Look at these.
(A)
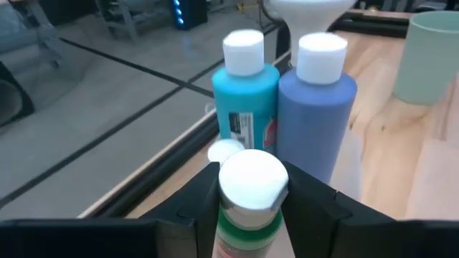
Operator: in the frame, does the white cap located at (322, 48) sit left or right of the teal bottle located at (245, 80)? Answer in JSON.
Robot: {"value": "right"}
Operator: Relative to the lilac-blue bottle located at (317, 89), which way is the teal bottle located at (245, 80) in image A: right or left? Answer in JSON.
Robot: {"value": "left"}
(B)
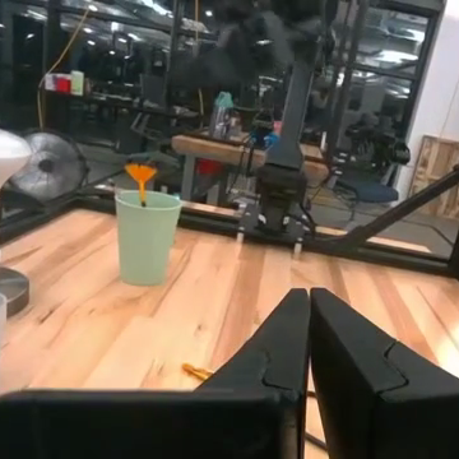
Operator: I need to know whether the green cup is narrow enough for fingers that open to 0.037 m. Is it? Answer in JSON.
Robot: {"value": false}
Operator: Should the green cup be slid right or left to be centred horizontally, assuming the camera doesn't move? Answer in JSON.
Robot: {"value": "right"}
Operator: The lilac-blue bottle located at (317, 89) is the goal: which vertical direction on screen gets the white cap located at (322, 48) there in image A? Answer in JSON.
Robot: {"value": "down"}
